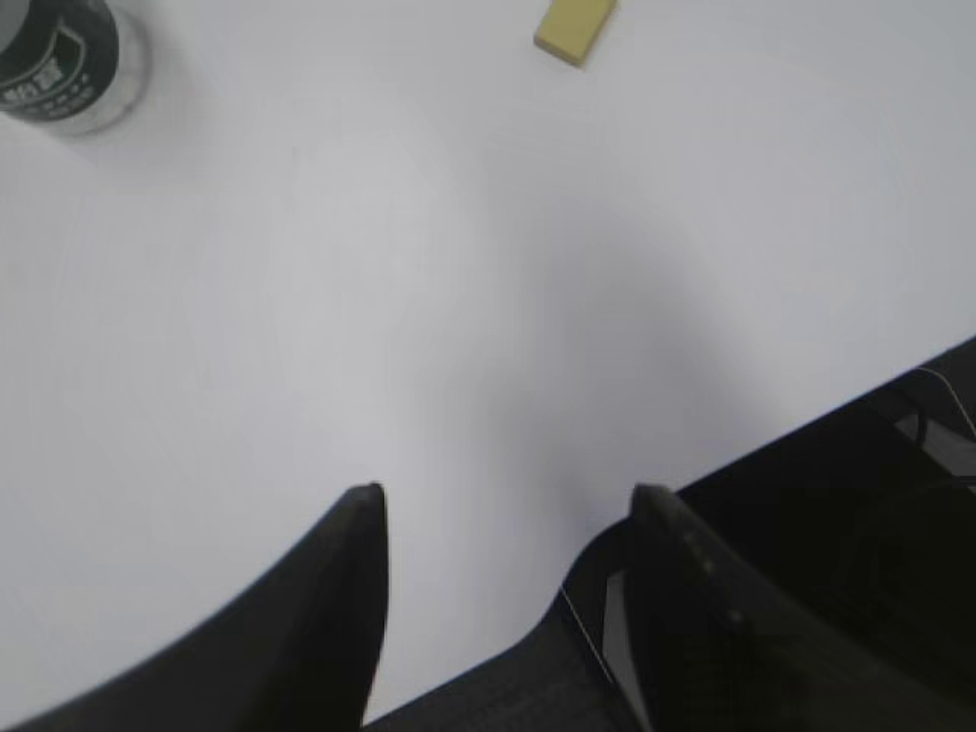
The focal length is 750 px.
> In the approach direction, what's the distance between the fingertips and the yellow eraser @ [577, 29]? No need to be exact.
Approx. 22 cm
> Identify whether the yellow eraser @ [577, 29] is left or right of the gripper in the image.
Right
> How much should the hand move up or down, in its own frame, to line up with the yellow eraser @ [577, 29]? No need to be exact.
8 cm up
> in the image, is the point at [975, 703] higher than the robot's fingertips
No
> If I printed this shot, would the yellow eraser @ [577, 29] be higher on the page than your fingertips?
Yes
